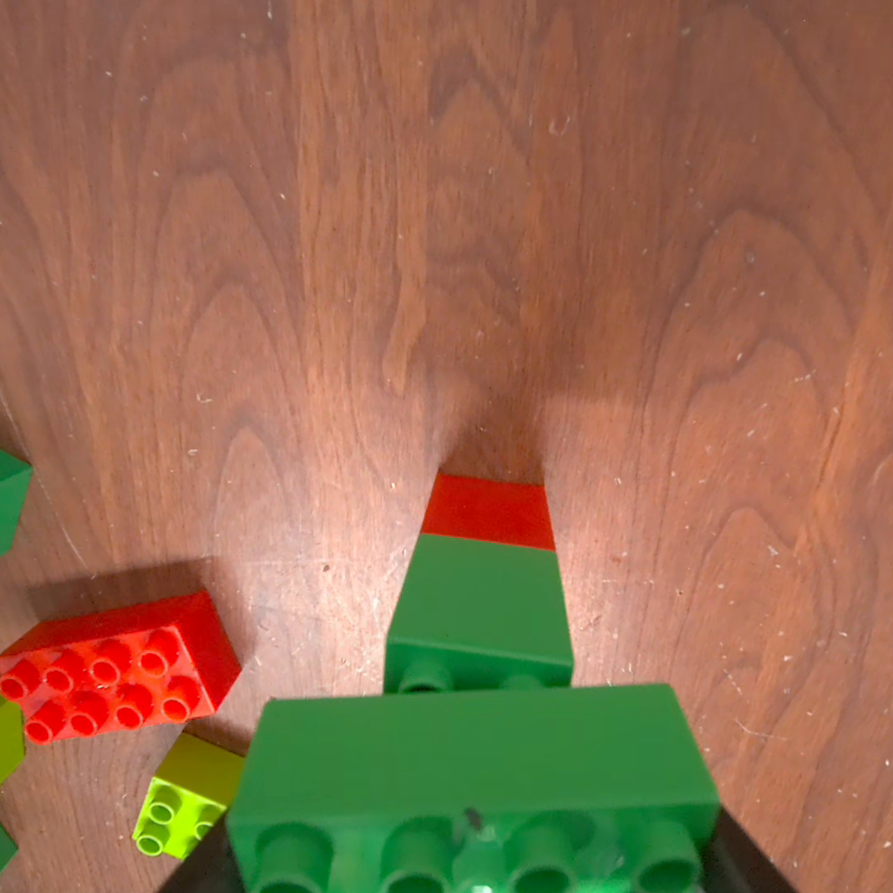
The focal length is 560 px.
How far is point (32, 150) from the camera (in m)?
0.140
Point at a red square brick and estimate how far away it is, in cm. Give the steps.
Position in the image: (489, 510)
Opposite edges: (429, 502), (549, 518)
Span in pixels = √((549 − 429)² + (518 − 502)²) = 121 px
Actual span ≈ 3.1 cm
Depth = focal length × actual span / span in pixels = 560 × 3.1 / 121 = 14.3 cm
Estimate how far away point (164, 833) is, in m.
0.193
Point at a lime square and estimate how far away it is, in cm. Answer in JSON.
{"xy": [185, 794], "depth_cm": 18.8}
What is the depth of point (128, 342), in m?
0.155
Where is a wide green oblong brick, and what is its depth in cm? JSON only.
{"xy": [477, 778], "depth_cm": 7.2}
